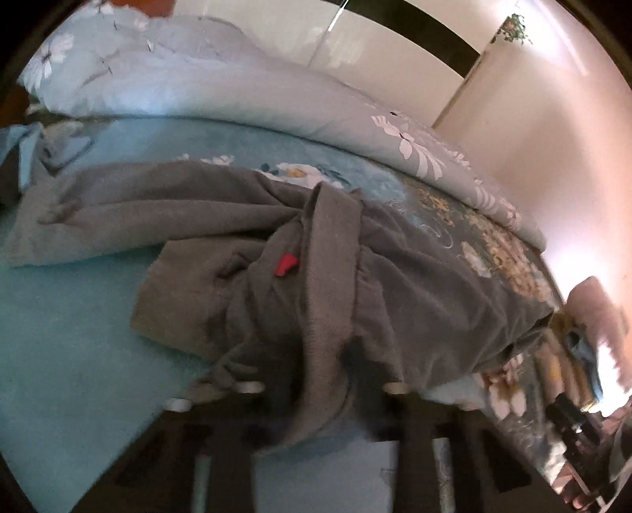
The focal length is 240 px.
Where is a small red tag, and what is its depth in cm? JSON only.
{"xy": [286, 265], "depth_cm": 14.6}
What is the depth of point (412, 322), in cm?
16.2
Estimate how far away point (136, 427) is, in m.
0.095
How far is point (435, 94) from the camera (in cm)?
125.2
